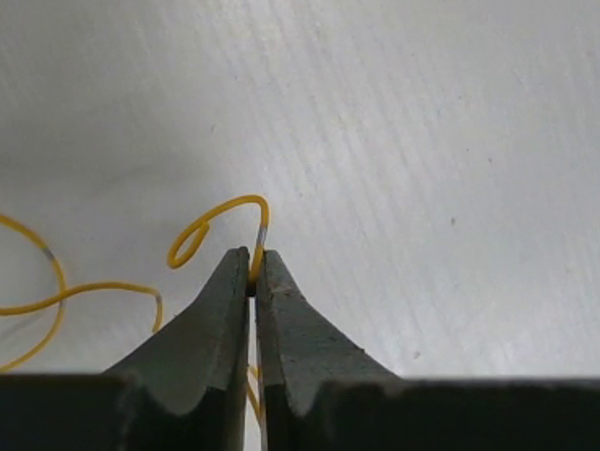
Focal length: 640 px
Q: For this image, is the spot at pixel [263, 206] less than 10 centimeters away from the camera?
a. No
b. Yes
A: a
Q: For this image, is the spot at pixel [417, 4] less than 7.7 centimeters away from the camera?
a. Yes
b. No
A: b
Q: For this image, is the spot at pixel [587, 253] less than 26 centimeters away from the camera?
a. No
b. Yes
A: b
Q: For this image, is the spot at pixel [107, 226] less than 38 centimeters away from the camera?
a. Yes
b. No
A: a
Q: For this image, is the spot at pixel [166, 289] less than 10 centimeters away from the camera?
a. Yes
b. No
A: b
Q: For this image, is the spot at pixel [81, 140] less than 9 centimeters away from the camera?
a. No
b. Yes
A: a
